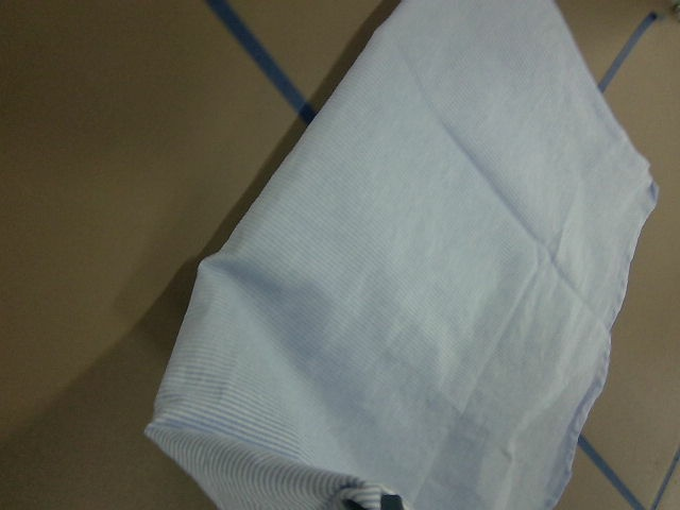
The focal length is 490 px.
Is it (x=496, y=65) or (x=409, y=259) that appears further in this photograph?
(x=496, y=65)

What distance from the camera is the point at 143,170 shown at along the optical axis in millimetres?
242

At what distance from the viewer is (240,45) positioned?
0.26 meters

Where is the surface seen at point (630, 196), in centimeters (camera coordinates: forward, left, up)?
(44.2, -26.0, 5.6)

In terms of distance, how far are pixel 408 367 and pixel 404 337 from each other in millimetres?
20

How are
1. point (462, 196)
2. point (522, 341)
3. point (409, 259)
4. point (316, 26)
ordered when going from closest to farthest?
point (316, 26) → point (409, 259) → point (462, 196) → point (522, 341)

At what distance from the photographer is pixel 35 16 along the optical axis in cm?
21.3

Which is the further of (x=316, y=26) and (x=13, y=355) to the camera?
(x=316, y=26)

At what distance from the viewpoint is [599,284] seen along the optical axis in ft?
1.39

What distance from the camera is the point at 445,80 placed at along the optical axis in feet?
1.06

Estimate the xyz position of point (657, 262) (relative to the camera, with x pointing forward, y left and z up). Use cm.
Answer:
(47.5, -30.5, -0.5)

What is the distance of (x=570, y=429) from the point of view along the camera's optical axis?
415 millimetres

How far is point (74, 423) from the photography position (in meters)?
0.23

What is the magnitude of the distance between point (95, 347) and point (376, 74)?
0.21 metres

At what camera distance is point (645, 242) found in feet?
1.51

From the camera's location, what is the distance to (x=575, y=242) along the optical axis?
0.40 meters

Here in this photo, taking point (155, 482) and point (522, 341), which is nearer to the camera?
point (155, 482)

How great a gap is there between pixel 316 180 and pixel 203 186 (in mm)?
61

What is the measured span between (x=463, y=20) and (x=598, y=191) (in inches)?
7.60

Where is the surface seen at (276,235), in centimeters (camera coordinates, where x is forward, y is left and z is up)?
(26.4, 3.4, 1.2)

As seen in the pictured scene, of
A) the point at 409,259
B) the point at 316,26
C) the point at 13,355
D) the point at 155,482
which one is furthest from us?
the point at 409,259

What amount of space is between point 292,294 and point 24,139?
144 millimetres
